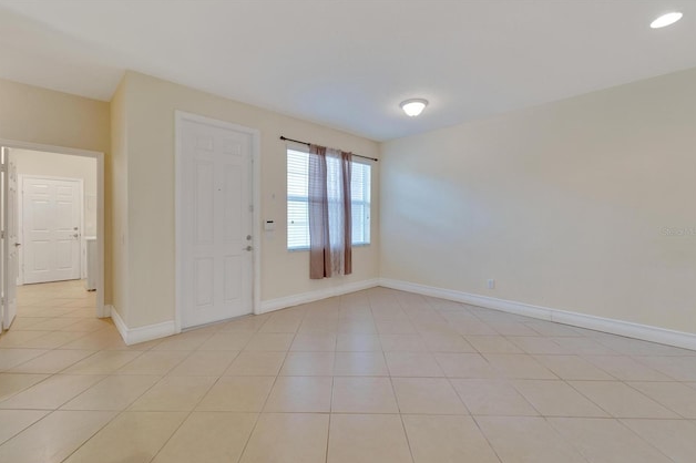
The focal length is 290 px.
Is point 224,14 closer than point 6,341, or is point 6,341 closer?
point 224,14

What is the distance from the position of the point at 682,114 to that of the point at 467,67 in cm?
218

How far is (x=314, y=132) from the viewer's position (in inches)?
175

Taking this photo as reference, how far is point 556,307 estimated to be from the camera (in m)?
3.60

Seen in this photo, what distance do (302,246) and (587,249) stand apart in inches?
143

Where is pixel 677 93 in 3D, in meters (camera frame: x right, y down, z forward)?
(3.27, -1.37, 2.88)

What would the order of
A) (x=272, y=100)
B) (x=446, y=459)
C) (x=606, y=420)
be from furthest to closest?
(x=272, y=100) > (x=606, y=420) > (x=446, y=459)

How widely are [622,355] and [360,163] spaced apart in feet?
13.7

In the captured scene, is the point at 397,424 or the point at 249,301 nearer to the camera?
the point at 397,424

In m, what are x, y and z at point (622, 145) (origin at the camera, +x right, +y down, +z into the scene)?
(2.98, -0.94, 3.15)

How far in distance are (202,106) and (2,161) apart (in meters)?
2.23

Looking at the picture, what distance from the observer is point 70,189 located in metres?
5.90

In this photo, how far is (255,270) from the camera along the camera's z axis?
151 inches

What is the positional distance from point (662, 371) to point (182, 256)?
4.59 metres

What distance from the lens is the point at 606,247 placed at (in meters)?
3.27

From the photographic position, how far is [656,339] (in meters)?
2.97

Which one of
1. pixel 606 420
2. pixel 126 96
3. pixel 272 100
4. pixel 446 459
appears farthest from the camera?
pixel 272 100

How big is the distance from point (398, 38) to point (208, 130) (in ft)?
7.69

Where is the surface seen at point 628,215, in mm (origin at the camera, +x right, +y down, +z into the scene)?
(3028, -175, 3131)

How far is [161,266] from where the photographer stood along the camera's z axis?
10.0 ft

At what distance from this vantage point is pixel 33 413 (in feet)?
5.99

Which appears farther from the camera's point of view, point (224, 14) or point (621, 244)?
point (621, 244)

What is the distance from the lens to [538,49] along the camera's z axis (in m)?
2.52
